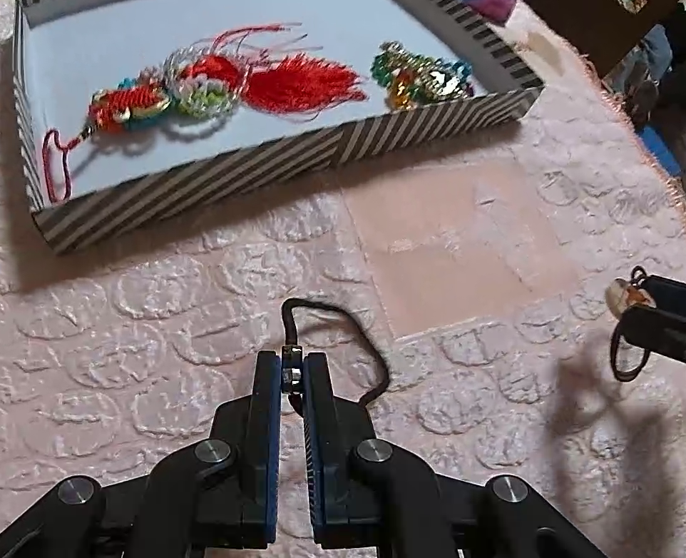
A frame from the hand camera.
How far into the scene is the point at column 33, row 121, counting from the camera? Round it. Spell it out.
nineteen centimetres
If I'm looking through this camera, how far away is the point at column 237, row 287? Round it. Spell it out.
nineteen centimetres
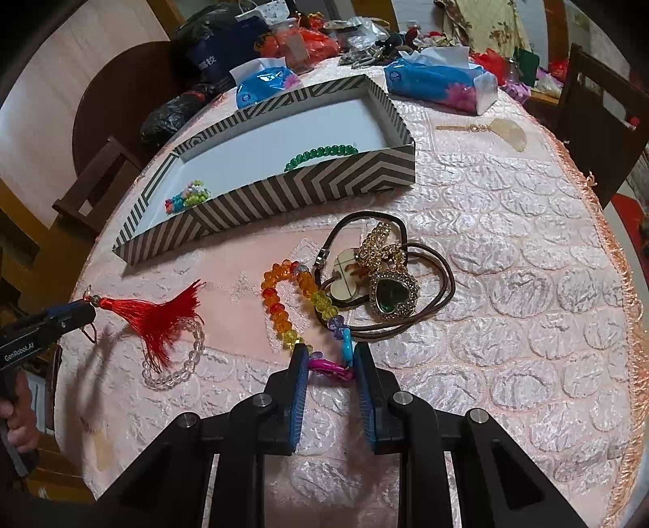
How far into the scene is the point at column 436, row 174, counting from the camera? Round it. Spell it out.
seventeen centimetres
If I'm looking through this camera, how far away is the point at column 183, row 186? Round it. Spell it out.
twenty-nine centimetres
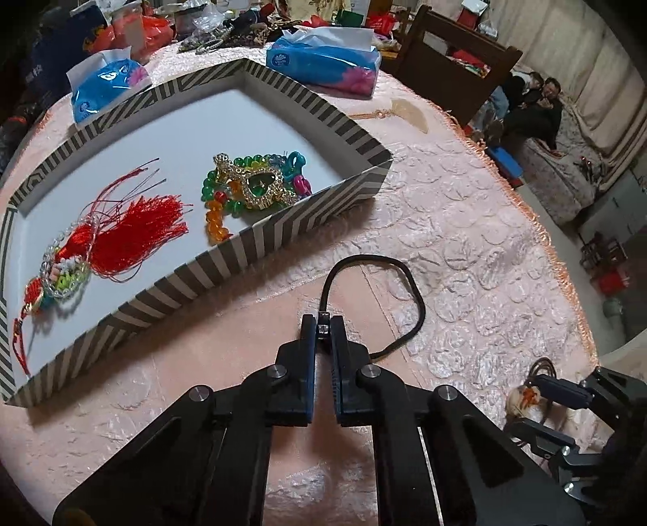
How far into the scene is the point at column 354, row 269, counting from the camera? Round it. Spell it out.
fourteen centimetres
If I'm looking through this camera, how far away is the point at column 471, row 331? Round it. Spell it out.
fourteen centimetres
